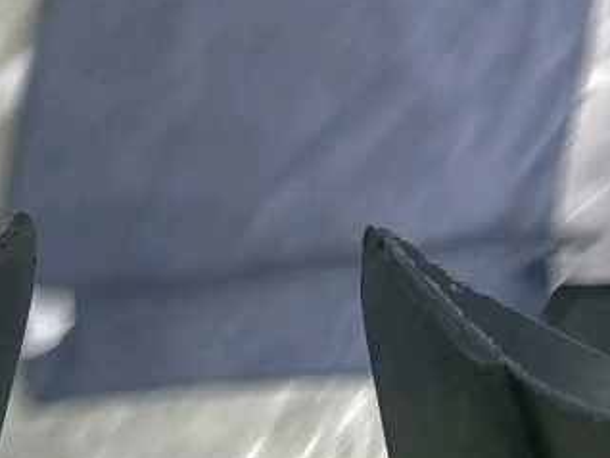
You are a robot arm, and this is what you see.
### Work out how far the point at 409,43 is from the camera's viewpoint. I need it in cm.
It's about 34.8 cm away.

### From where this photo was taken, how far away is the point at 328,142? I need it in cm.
Somewhere near 32.8 cm.

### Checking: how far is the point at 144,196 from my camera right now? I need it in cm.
Looks like 28.3 cm.

